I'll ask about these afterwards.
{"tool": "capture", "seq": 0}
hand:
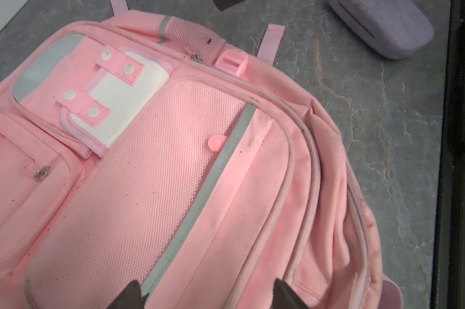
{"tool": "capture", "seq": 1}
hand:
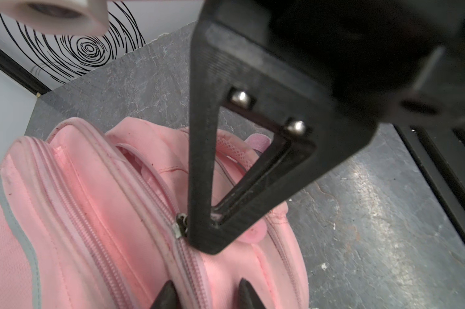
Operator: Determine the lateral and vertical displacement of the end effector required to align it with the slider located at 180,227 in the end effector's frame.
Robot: left by 1.3 centimeters / up by 1.9 centimeters
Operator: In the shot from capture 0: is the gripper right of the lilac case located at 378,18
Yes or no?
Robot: no
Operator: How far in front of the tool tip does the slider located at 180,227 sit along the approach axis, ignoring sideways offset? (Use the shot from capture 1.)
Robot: around 1.9 centimeters
